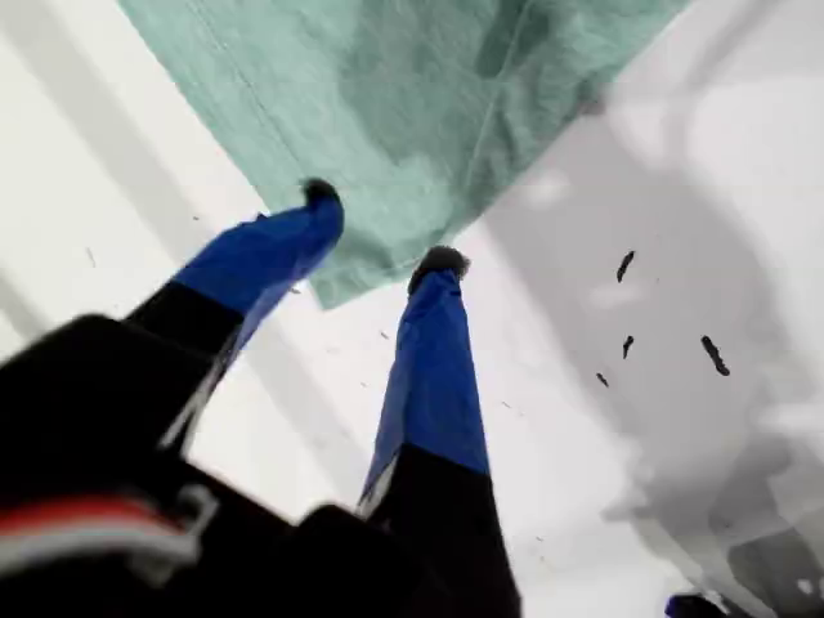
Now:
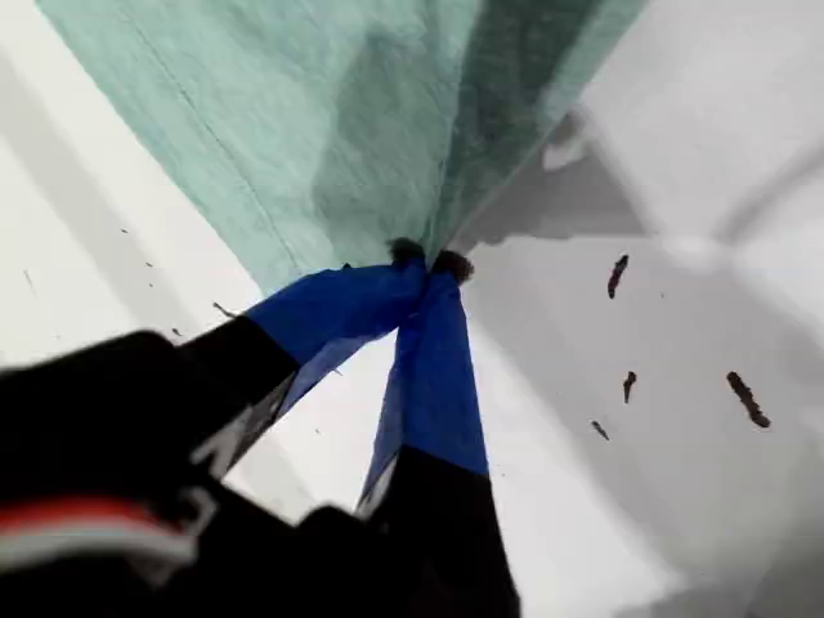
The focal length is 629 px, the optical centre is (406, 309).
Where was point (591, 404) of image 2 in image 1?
[597, 360]
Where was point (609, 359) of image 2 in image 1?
[613, 326]
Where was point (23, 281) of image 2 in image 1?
[86, 257]
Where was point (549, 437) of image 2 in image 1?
[561, 385]
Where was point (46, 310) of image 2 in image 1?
[108, 283]
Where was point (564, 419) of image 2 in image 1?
[575, 371]
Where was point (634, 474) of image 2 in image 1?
[627, 412]
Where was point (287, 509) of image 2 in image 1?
[327, 448]
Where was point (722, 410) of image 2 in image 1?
[698, 363]
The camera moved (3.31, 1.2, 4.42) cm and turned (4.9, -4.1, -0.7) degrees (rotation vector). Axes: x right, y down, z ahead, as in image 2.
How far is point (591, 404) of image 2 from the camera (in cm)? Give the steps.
Same point in image 1: (597, 360)
Lens distortion: small
Corrected for the turn = (597, 360) rotated by (-4.9, 4.1, 0.7) degrees = (649, 419)
Parallax in x = 649 - 591 = 58 px
Pixels from centre = 649 - 406 = 243 px
Depth = (focal length * move right - pixels from centre * move ahead) / parallax = (629 * 3.31 - 243 * 4.42) / 58 = (2081.99 - 1074.06) / 58 = 1007.93 / 58 = 17.4 cm
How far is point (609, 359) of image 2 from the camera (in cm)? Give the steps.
Same point in image 1: (613, 326)
Lens distortion: small
Corrected for the turn = (613, 326) rotated by (-4.9, 4.1, 0.7) degrees = (665, 384)
Parallax in x = 665 - 609 = 56 px
Pixels from centre = 665 - 406 = 259 px
Depth = (focal length * move right - pixels from centre * move ahead) / parallax = (629 * 3.31 - 259 * 4.42) / 56 = (2081.99 - 1144.78) / 56 = 937.21 / 56 = 16.7 cm
